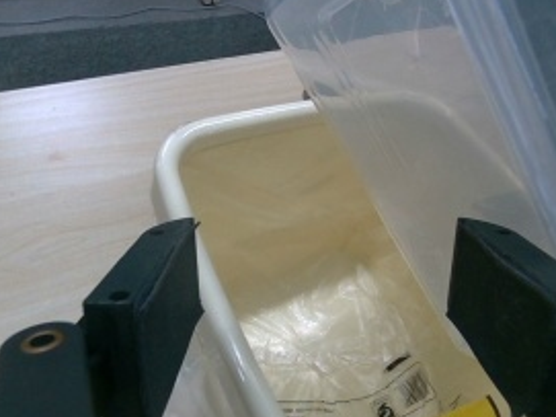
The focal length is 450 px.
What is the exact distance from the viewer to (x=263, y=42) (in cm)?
168.9

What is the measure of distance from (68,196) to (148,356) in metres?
0.292

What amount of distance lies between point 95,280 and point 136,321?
0.815 feet

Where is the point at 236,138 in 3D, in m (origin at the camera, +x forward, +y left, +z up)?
(0.200, 0.018, 0.031)

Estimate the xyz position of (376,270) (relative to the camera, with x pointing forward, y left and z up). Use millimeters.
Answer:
(322, -72, -45)

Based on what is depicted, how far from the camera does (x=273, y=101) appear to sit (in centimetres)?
43.7

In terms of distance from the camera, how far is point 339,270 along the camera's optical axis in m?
0.322

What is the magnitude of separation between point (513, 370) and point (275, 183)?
175 mm

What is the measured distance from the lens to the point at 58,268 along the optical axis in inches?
11.80

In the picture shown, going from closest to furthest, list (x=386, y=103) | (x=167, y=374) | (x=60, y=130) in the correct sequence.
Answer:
(x=167, y=374) < (x=386, y=103) < (x=60, y=130)

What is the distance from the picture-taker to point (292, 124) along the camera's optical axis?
0.699 feet

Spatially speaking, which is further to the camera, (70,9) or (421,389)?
(70,9)

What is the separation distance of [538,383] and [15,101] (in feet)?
1.389

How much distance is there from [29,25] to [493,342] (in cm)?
178.3

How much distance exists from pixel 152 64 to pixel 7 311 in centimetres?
136.6

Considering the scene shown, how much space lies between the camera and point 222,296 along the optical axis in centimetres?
14.3

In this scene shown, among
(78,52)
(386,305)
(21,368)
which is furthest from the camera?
(78,52)

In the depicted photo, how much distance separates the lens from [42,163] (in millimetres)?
348

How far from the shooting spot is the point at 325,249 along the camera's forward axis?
31.3 cm

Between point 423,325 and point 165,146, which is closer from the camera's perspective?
point 165,146

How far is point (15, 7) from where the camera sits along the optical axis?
61.04 inches

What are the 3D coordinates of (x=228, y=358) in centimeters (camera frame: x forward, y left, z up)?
(13.3, 1.5, -4.5)

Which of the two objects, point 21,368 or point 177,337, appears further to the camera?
point 177,337
